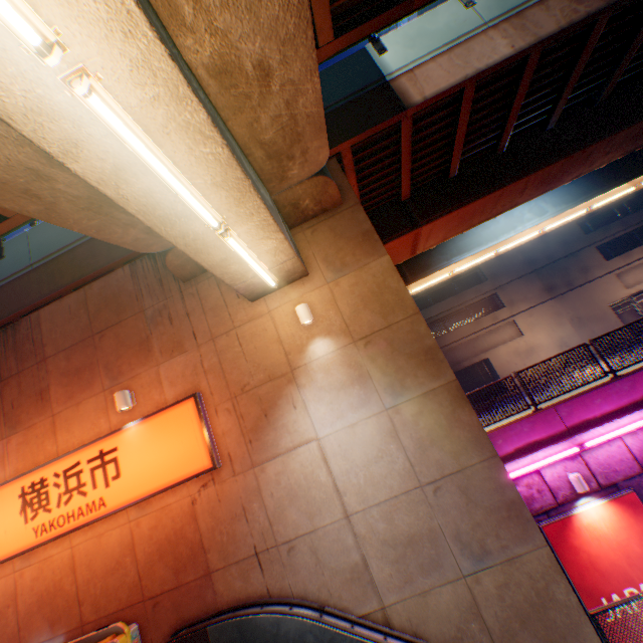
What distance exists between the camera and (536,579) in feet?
17.5

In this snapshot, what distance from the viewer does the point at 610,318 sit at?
28125 millimetres

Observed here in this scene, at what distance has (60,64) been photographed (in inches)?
99.3

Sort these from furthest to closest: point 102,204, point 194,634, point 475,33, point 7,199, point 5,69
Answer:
point 475,33
point 194,634
point 102,204
point 7,199
point 5,69

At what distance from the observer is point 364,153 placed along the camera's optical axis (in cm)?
914

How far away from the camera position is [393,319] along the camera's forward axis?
6.84 metres

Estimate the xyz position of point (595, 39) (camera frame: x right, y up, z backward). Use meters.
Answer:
(7.15, 7.36, -8.40)

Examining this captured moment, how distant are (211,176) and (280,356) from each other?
410cm

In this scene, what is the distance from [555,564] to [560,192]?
54.3ft

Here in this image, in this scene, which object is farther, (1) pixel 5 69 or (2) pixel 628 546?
(2) pixel 628 546

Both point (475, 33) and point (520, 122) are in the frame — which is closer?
point (475, 33)

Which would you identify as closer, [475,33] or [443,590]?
[443,590]

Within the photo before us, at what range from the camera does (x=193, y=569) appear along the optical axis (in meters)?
6.45

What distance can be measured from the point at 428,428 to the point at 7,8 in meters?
7.10

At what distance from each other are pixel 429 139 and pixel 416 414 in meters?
8.12

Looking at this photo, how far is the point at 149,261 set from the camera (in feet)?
27.9

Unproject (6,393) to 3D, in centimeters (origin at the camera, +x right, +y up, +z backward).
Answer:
(-824, -188, -841)

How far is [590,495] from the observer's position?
8859 millimetres

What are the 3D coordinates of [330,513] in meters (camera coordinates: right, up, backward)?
(0.16, -3.70, -6.18)

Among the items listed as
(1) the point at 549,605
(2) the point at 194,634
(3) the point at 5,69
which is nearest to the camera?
(3) the point at 5,69

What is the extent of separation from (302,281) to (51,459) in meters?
7.14

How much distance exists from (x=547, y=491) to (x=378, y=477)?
20.5 feet

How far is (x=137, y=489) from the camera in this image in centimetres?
687
